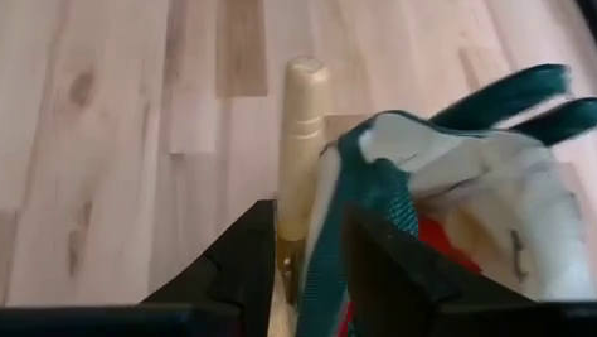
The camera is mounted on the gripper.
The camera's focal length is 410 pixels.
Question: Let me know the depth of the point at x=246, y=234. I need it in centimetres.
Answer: 8.2cm.

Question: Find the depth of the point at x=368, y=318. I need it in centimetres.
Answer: 8.6cm.

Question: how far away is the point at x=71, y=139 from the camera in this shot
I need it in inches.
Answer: 12.0in.

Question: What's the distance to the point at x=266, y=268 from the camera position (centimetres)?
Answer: 8.2cm.

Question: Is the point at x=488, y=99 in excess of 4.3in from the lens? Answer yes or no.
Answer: Yes.

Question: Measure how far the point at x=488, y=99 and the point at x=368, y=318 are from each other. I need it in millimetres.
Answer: 130mm.

